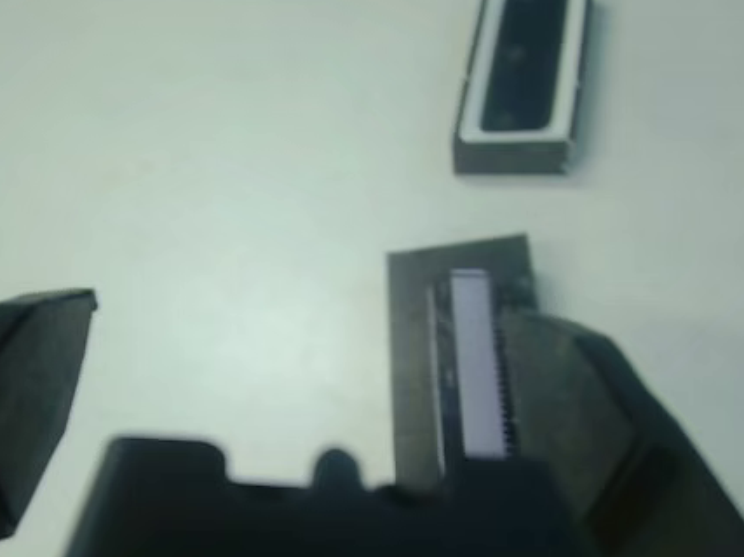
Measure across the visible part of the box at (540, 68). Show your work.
Actual span ≈ 5.0 cm
Endpoints: (471, 60), (581, 73)
Apparent span = sqrt((581 - 471)^2 + (73 - 60)^2) = 111 px
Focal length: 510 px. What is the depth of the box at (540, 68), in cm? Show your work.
Distance from the camera = focal length * actual span / apparent span = 510 * 5.0 / 111 = 23.0 cm
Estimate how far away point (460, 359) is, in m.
0.191
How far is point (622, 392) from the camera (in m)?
0.078
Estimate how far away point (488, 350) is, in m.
0.189
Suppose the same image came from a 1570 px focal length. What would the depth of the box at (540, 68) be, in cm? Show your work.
Distance from the camera = focal length * actual span / apparent span = 1570 * 5.0 / 111 = 70.7 cm
